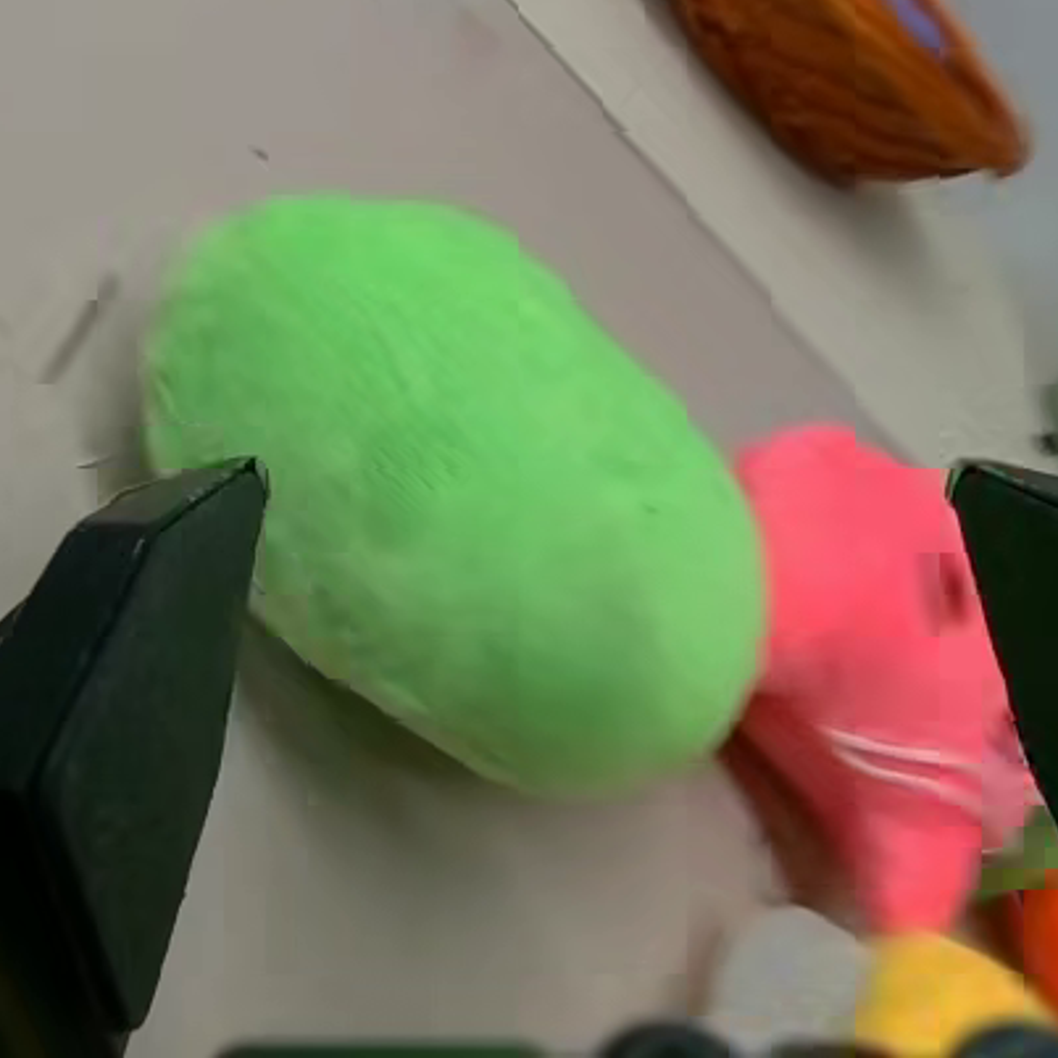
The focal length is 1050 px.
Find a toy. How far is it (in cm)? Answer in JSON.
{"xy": [509, 546], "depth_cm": 13.0}
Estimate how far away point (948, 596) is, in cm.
19.1
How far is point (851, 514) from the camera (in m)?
0.199
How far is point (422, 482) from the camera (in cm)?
12.9
